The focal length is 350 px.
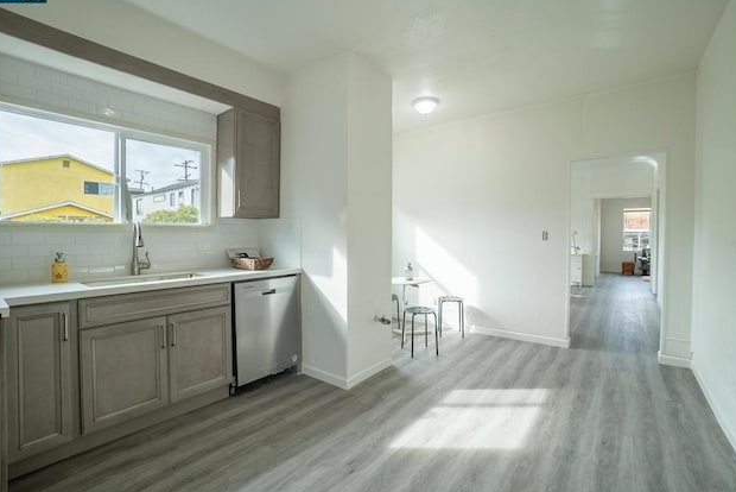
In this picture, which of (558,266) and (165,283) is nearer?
(165,283)

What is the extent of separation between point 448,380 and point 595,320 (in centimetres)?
339

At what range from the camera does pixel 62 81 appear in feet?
8.10

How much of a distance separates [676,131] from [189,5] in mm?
4340

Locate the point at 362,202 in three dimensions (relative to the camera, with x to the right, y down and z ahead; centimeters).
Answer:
(-5, -38, 311)

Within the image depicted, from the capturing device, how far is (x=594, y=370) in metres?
3.32

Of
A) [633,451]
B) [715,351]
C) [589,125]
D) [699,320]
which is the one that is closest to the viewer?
[633,451]

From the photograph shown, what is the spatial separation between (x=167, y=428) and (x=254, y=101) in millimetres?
2694

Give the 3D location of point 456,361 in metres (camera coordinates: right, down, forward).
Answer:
(0.90, 1.17, 3.57)

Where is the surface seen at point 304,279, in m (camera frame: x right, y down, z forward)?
(-0.59, 0.31, 3.26)

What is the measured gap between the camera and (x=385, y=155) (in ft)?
11.1

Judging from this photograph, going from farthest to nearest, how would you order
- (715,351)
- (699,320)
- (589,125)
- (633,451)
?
(589,125) > (699,320) > (715,351) > (633,451)

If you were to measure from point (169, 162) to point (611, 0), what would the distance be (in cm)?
359

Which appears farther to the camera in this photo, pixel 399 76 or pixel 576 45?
pixel 399 76

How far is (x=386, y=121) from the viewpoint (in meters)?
3.38

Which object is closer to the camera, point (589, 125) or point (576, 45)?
point (576, 45)

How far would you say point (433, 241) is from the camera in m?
4.98

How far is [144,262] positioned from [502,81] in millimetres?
3681

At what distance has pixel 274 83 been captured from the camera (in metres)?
3.38

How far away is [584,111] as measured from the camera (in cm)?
381

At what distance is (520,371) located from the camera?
10.9ft

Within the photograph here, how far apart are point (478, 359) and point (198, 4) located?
3.83m

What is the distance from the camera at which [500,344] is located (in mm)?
4140
